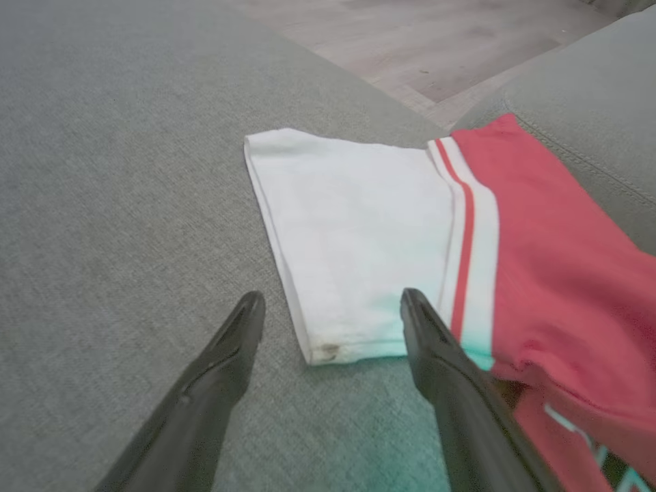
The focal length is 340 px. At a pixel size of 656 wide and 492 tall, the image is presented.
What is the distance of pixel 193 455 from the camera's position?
6.0 cm

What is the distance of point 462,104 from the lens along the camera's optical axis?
109.5cm

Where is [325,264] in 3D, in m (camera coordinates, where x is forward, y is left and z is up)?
(0.134, 0.001, -0.008)

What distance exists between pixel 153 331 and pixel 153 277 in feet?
0.072

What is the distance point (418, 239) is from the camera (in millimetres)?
147

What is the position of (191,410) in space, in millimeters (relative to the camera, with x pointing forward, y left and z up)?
(66, 28, -33)

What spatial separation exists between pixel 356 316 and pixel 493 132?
154 mm

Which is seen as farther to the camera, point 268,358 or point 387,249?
point 387,249

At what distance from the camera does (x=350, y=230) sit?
148mm

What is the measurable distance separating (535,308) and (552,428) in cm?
4.2

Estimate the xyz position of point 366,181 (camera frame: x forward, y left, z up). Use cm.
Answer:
(17.2, -1.9, 3.2)

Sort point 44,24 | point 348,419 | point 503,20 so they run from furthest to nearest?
1. point 503,20
2. point 44,24
3. point 348,419

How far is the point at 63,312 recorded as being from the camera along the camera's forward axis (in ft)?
0.362

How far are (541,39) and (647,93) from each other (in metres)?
1.677

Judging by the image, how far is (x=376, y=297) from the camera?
127 millimetres

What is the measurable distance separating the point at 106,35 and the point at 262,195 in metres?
0.200

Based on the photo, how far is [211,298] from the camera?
12.0 cm

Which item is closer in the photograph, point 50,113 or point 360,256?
point 360,256

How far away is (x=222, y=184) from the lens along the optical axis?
0.160m

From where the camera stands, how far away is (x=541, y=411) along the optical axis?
0.108 metres

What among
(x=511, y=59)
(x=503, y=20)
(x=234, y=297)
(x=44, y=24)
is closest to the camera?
(x=234, y=297)

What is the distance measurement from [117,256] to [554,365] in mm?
161

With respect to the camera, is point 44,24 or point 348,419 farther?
point 44,24
